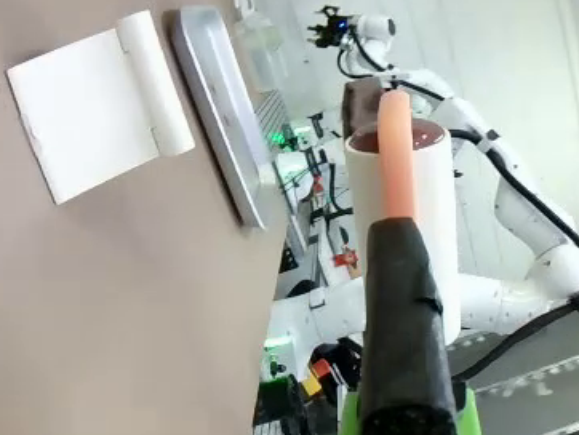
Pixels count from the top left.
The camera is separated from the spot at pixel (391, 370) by one hundred sixteen millimetres.
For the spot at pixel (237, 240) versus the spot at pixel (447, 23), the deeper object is the spot at pixel (447, 23).
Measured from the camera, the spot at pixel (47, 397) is three hundred thirteen millimetres away.
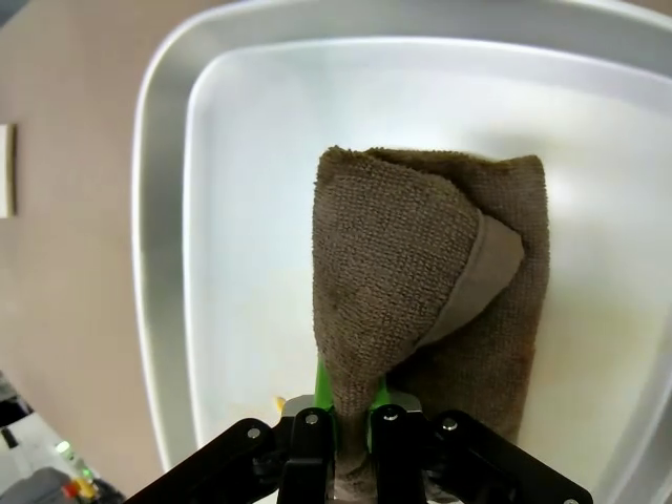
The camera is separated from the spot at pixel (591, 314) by one hundred thirty-two millimetres.
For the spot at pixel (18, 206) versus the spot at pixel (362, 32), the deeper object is the spot at pixel (18, 206).
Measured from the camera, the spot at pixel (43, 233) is two hundred ninety-seven millimetres away.
